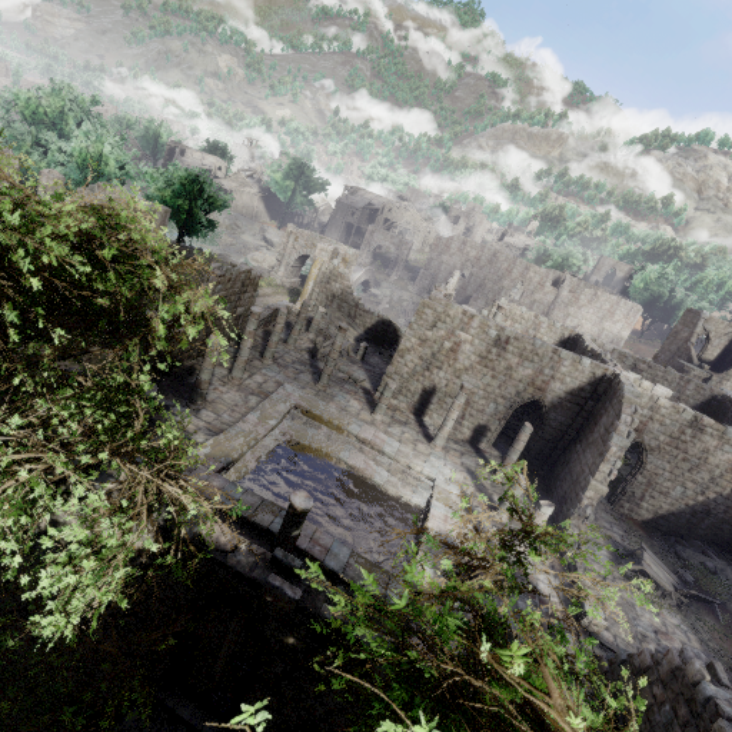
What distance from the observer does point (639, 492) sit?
2559cm

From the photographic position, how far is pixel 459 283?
73144 millimetres

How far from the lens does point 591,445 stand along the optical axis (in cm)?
2245

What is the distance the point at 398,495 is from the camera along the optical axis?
2001cm

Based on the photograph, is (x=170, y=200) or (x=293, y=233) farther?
(x=293, y=233)

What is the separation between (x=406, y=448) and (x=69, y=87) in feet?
163

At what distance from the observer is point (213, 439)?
685 inches

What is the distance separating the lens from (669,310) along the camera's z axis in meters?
79.6

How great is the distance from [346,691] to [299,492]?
161 inches

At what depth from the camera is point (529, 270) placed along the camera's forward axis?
69290mm

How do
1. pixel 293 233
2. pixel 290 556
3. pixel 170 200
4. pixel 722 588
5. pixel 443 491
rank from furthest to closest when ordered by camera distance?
pixel 293 233 > pixel 170 200 > pixel 722 588 > pixel 443 491 > pixel 290 556

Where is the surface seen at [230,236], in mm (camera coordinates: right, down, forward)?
(-22848, -21846, 75054)

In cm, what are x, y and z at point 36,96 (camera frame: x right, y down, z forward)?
(-3182, -2603, 4118)

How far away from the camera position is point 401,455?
2192 centimetres

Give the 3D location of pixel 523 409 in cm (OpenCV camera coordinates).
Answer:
(1129, 310, 3401)

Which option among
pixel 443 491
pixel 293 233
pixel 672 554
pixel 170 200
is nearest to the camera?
pixel 443 491

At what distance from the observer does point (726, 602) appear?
71.6 feet

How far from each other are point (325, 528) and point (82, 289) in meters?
12.1

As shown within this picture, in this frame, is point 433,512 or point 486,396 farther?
point 486,396

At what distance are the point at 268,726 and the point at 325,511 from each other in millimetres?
8539

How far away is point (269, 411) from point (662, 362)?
1499 inches

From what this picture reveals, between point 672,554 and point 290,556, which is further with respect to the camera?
point 672,554

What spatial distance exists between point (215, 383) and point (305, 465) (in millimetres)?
6218
